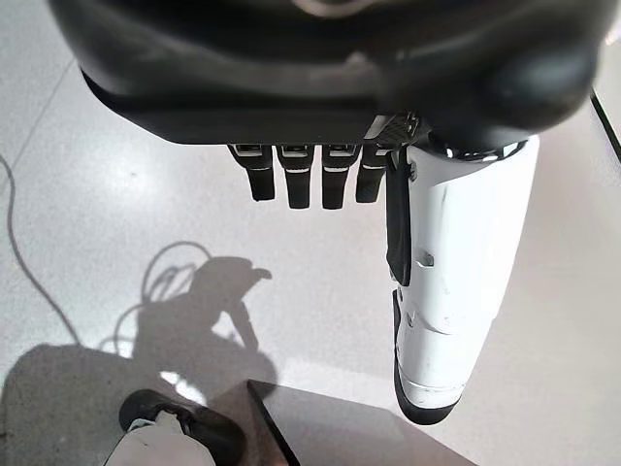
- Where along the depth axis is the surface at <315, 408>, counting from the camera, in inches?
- 20.6 in.
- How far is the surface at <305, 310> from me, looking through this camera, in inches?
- 22.1 in.
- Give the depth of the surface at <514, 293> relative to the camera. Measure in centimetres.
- 75.3 cm.
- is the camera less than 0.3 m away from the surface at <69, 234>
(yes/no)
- No.
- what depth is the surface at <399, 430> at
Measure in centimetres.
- 56.4 cm.
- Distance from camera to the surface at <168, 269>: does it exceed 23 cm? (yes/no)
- Yes.
